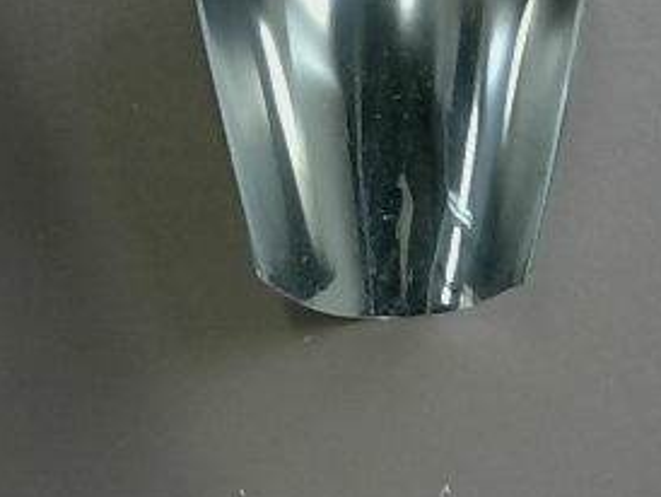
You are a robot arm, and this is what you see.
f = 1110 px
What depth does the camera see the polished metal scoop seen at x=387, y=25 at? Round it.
Maybe 0.27 m.
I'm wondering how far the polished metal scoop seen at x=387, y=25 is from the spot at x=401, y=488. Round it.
I get 0.12 m.
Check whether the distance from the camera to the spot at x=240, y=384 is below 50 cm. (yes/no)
yes
